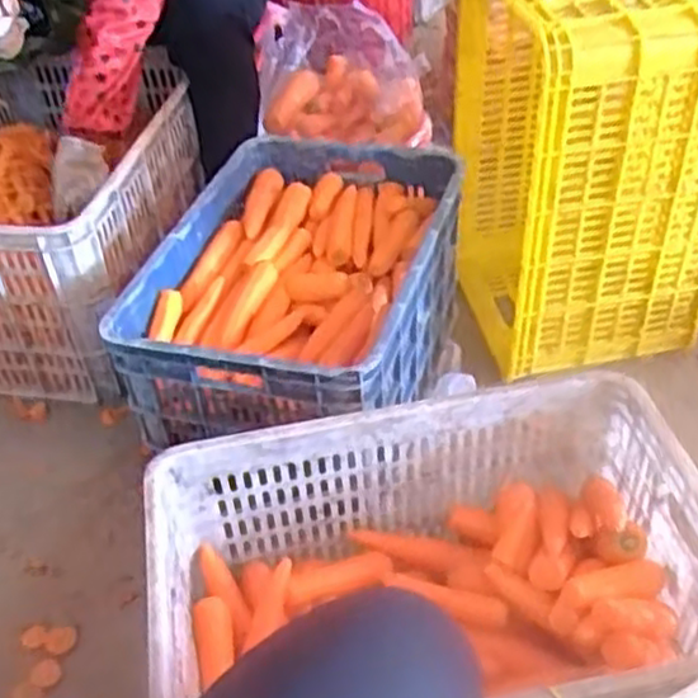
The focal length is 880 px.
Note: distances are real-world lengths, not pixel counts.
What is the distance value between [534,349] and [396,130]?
50.3cm

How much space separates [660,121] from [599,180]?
9.8cm

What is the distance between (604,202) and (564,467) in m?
0.382

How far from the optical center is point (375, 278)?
4.151ft

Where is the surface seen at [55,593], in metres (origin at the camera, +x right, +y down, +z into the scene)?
(-0.381, 0.317, 1.116)

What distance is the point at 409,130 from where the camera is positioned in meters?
1.613

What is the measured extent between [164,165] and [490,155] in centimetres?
54.4

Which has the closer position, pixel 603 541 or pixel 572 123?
pixel 603 541

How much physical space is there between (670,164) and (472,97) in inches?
16.08

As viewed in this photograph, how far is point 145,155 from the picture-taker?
139.5 cm

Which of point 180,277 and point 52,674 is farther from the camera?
point 180,277

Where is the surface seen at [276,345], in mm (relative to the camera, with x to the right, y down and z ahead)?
(-101, -3, 1223)

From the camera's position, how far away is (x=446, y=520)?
0.998 metres

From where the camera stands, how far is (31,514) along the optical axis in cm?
125.0

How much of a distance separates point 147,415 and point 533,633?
0.571 m

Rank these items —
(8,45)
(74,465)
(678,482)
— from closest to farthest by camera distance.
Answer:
(678,482), (74,465), (8,45)

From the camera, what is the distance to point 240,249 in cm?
130.1

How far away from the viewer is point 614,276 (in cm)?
127.1

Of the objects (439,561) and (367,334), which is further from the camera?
(367,334)

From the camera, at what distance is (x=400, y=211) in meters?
1.374

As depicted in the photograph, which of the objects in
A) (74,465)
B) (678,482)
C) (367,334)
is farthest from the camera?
(74,465)

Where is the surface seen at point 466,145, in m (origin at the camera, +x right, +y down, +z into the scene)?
(0.194, -0.335, 1.505)

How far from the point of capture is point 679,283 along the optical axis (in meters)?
1.296
